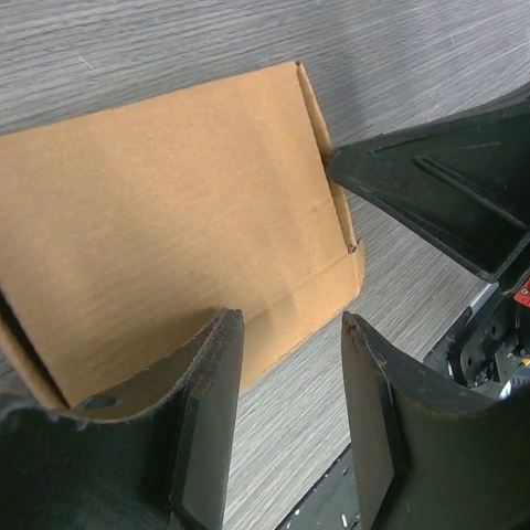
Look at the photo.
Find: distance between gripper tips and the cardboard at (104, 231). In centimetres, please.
6.5 cm
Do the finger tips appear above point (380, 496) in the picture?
yes
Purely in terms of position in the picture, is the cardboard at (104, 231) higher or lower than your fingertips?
higher
